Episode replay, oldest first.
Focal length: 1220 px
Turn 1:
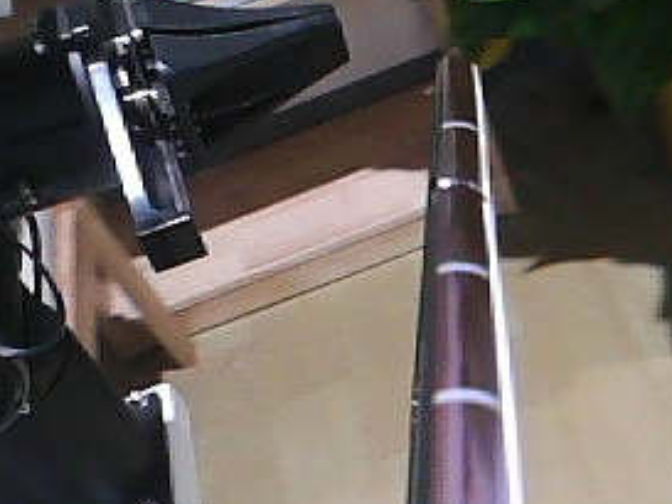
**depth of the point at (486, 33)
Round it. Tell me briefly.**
The point at (486, 33) sits 1.3 m from the camera.

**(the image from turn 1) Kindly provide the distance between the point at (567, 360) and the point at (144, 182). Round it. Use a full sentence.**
The point at (567, 360) and the point at (144, 182) are 1.2 m apart.

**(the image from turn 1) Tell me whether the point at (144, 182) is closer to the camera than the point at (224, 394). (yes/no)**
Yes

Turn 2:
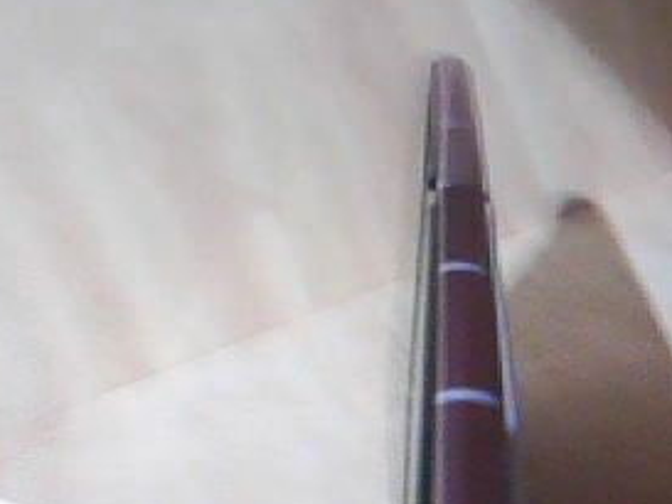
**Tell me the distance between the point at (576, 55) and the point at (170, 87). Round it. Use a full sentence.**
The real-world distance between the point at (576, 55) and the point at (170, 87) is approximately 0.1 m.

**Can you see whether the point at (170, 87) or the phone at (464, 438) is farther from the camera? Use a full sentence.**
Of the point at (170, 87) and the phone at (464, 438), the more distant from the viewpoint is the point at (170, 87).

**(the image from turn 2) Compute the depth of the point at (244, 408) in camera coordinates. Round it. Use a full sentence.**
The distance from the camera to the point at (244, 408) is 0.3 m.

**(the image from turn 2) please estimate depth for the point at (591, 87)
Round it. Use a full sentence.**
From where the picture was taken, the point at (591, 87) is about 0.3 m away.

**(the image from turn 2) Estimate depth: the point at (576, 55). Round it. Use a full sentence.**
Relative to the camera, the point at (576, 55) sits at a depth of 0.3 m.

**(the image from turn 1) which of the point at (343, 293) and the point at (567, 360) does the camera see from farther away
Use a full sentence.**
Looking at the point at (343, 293) and the point at (567, 360), the one further back is the point at (343, 293).

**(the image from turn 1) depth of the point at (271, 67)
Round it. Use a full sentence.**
The z-distance from the camera to the point at (271, 67) is 0.5 m.

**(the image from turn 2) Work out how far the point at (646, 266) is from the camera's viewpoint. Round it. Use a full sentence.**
Looking through the camera, the point at (646, 266) is about 0.3 m away.

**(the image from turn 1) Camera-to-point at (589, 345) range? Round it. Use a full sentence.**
The camera is separated from the point at (589, 345) by 1.6 m.

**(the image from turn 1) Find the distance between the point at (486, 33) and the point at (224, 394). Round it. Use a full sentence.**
Between the point at (486, 33) and the point at (224, 394), the distance is 0.7 m.

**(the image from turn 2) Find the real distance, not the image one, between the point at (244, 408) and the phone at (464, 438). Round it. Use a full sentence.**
Measured point to point, the point at (244, 408) and the phone at (464, 438) are 0.2 m apart.

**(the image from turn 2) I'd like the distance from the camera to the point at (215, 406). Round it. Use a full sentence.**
The camera sees the point at (215, 406) at a depth of 0.3 m.

